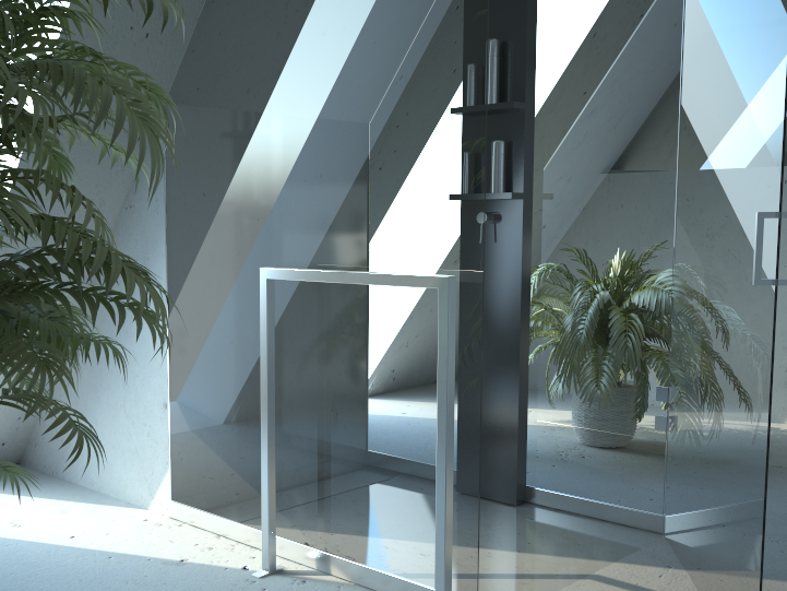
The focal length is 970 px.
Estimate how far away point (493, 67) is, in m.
3.224
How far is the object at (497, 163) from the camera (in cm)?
326.4
